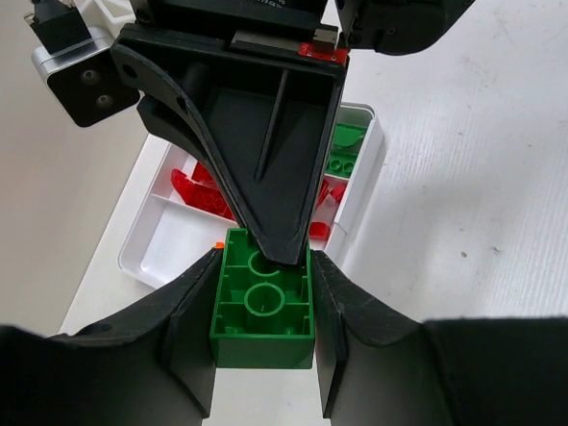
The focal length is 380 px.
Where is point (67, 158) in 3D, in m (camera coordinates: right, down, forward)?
(-0.291, -0.074, 0.500)

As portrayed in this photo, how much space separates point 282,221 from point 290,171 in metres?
0.022

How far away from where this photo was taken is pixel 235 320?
122mm

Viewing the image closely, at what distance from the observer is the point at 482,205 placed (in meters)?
0.362

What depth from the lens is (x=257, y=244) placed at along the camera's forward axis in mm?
141

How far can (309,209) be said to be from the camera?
145 mm

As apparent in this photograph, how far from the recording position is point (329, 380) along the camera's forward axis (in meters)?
0.082

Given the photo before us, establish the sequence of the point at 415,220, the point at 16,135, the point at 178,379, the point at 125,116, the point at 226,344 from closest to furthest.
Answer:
1. the point at 178,379
2. the point at 226,344
3. the point at 415,220
4. the point at 16,135
5. the point at 125,116

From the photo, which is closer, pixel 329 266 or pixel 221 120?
pixel 329 266

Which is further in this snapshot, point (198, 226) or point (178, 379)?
point (198, 226)

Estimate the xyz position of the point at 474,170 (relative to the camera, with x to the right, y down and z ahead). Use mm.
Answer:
(190, -42, 377)

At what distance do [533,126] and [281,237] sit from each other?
0.348 meters

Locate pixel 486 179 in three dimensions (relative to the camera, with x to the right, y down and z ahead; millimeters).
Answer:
(199, -33, 369)

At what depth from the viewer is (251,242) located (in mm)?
144

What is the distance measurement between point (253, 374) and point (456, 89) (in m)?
0.380

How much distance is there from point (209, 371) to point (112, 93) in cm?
17.2

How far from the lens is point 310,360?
0.122 metres

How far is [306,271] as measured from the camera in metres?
0.134

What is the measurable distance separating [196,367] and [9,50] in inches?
19.04

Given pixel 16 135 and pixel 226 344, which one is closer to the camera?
pixel 226 344

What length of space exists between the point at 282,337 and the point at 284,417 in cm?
30.5

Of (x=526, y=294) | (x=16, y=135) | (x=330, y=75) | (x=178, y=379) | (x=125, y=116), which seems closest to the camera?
(x=178, y=379)

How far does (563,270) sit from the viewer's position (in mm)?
318
